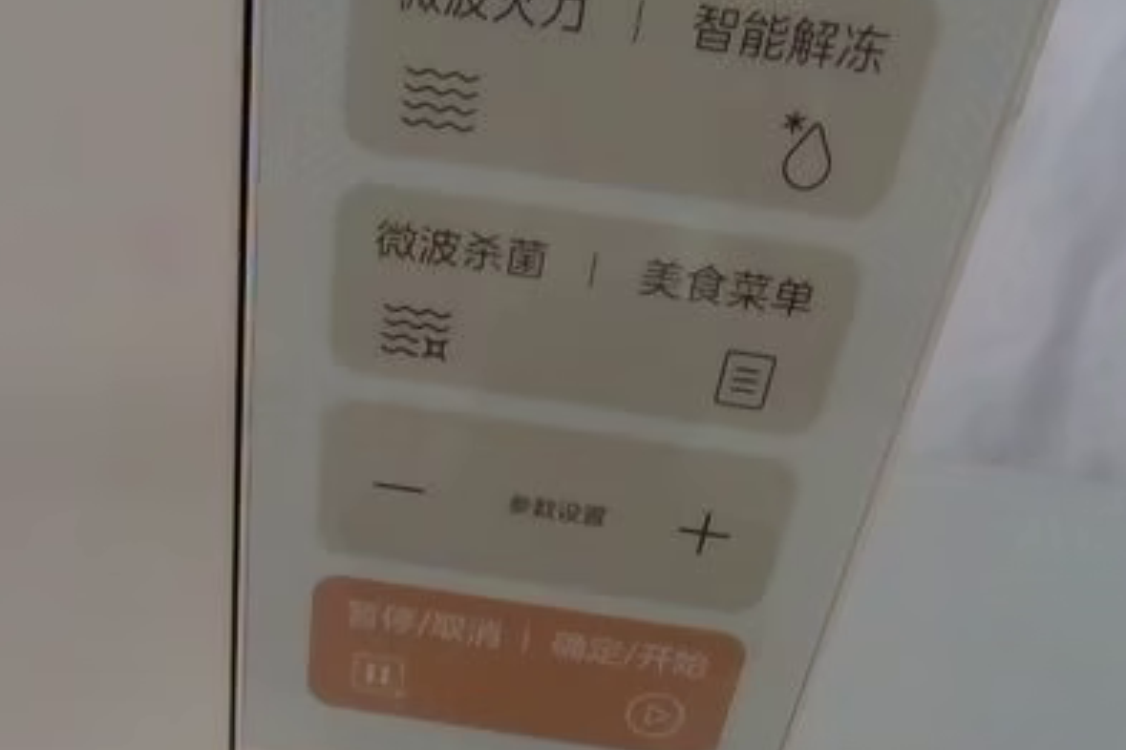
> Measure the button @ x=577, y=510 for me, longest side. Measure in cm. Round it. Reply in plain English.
Lengthwise, the button @ x=577, y=510 comes in at around 6 centimeters.
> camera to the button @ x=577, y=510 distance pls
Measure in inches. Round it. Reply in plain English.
From the viewpoint of this photo, the button @ x=577, y=510 is 6 inches away.
